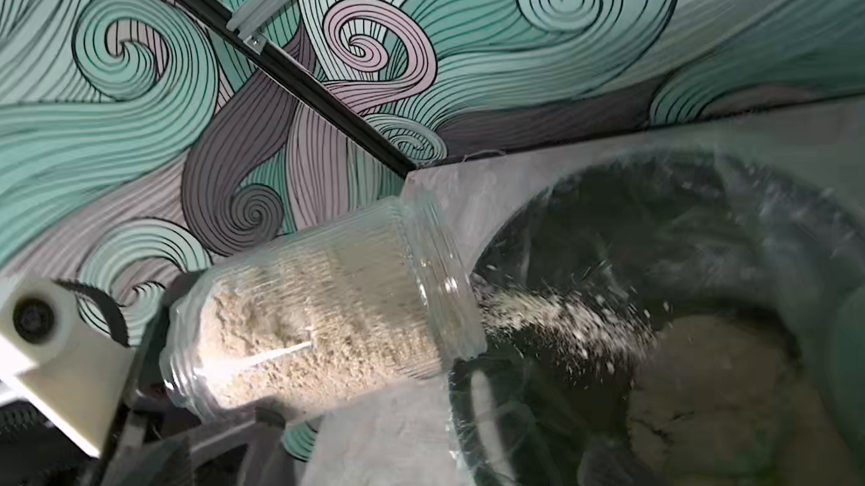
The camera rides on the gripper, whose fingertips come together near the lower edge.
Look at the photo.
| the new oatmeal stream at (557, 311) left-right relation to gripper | right |
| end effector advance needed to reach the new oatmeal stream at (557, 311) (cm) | 20.0 |
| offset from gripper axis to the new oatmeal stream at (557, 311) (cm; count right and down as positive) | [13.3, 11.7] |
